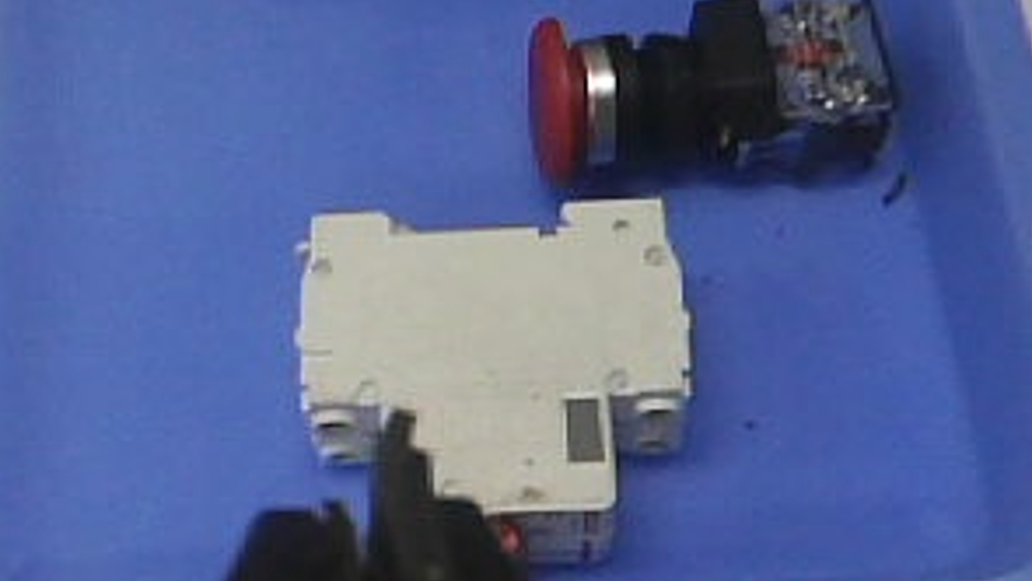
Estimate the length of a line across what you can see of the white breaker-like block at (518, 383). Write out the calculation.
Actual size ≈ 7.6 cm
Edge pixels: (301, 395), (689, 374)
Apparent size = √((689 − 301)² + (395 − 374)²) = 389 px
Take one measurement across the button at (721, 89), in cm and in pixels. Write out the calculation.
Actual size ≈ 7.8 cm
Edge pixels: (529, 114), (890, 69)
Apparent size = √((890 − 529)² + (114 − 69)²) = 364 px
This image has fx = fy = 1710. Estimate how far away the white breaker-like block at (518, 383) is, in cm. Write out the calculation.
Depth = focal length × actual size / apparent size = 1710 × 7.6 / 389 = 33.4 cm
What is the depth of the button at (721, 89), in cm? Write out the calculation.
Depth = focal length × actual size / apparent size = 1710 × 7.8 / 364 = 36.6 cm
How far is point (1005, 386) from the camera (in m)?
0.35
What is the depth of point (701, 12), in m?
0.38
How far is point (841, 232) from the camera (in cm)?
38.4
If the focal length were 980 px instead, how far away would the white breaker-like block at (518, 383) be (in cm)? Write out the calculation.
Depth = focal length × actual size / apparent size = 980 × 7.6 / 389 = 19.1 cm
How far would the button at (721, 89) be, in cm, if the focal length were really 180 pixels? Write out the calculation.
Depth = focal length × actual size / apparent size = 180 × 7.8 / 364 = 3.9 cm
